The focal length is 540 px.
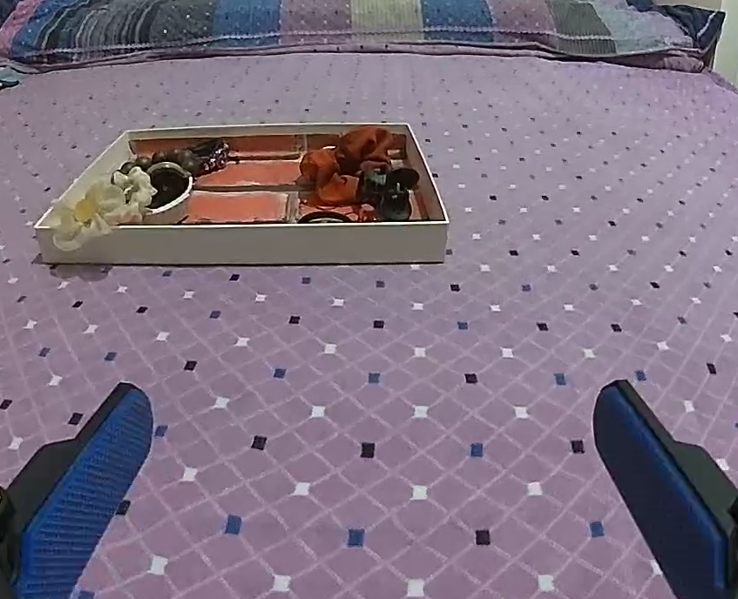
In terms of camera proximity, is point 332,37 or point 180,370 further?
point 332,37

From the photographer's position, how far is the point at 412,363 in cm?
31.0

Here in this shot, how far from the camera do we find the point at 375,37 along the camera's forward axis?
1104mm

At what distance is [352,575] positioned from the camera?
201mm

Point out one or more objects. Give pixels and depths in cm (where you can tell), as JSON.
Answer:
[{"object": "black hair clip", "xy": [390, 193], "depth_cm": 45.1}, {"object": "cream fabric flower", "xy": [104, 206], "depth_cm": 37.1}, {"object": "dark bead bracelet", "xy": [168, 163]}, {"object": "orange-red scrunchie", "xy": [355, 163], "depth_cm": 49.5}]

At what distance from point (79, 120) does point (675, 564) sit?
895mm

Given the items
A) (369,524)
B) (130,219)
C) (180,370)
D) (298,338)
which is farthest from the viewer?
(130,219)

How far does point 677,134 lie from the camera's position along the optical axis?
0.67 m

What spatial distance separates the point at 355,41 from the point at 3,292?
0.98m

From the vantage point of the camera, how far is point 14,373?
0.28 m

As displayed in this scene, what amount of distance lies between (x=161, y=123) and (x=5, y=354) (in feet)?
1.61

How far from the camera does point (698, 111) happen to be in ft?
2.65

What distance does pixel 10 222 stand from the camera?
1.473ft

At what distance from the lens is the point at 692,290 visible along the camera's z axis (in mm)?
368

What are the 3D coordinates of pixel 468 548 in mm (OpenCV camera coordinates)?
(42, 107, 211)

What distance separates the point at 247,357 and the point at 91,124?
619 mm

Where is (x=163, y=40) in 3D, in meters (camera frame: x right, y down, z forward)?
(-0.491, -0.602, 1.102)

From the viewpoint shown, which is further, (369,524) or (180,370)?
(180,370)
